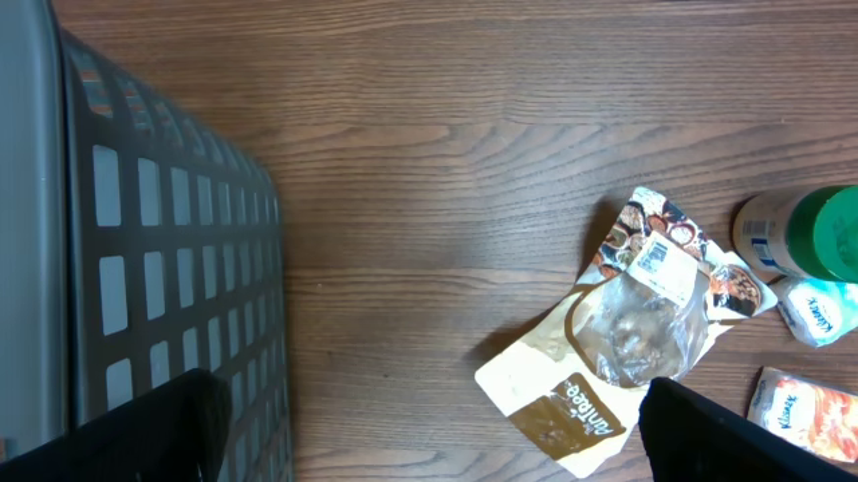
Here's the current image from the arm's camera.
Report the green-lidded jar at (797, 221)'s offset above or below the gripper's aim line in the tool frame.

44 mm down

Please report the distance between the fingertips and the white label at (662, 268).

283 mm

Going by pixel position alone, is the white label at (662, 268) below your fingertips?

no

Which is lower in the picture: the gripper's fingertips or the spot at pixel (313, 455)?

the spot at pixel (313, 455)

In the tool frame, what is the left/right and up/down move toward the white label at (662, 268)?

172 mm right; 86 mm down

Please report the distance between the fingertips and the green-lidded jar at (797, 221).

322 mm

